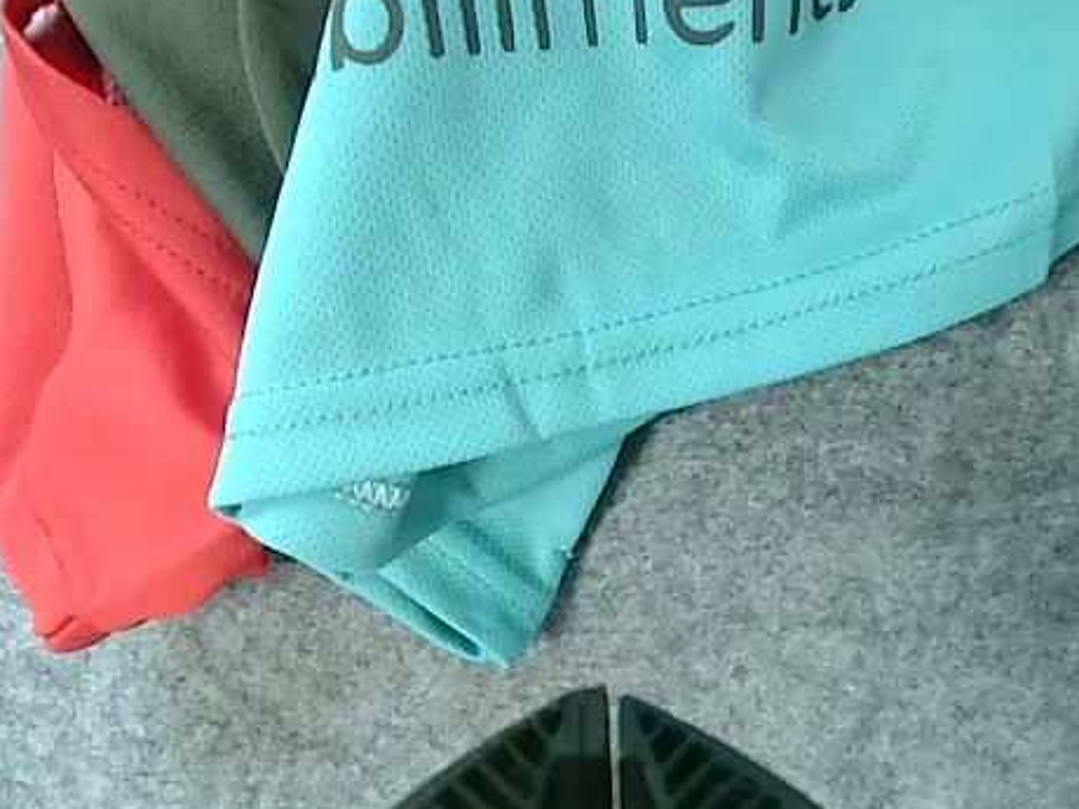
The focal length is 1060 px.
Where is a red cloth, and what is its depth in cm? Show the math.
Location: (118, 280)
Endpoints: (104, 88), (126, 627)
Span in the image = sqrt((126 - 104)^2 + (627 - 88)^2) = 539 px
Real span: about 9.8 cm
Depth = focal length * real span / span in the image = 1060 * 9.8 / 539 = 19.3 cm
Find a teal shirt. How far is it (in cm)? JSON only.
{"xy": [587, 202], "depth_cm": 16.7}
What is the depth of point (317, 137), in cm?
15.3
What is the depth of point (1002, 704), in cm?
20.4
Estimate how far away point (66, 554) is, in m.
0.209
